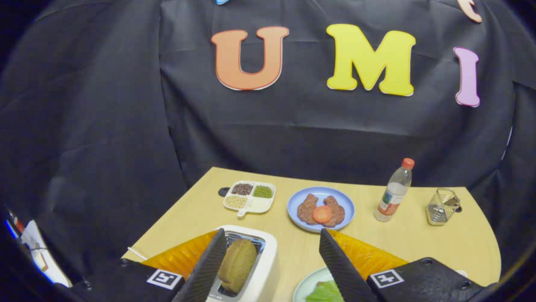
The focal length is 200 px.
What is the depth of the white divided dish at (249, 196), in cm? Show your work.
Real size ≈ 15.9 cm
Edges: (224, 198), (274, 198)
Size in pixels = 274 - 224 = 50 px
Distance = focal length * real size / size in pixels = 200 * 15.9 / 50 = 63.6 cm
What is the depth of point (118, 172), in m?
0.556
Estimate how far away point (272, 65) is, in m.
0.685
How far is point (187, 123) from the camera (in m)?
0.805
